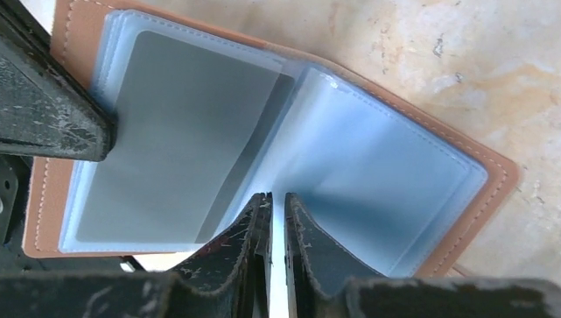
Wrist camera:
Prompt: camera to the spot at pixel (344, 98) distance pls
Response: about 13.4 cm

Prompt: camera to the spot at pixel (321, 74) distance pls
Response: about 13.8 cm

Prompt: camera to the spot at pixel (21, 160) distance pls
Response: about 25.9 cm

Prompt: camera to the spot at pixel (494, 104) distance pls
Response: about 11.6 cm

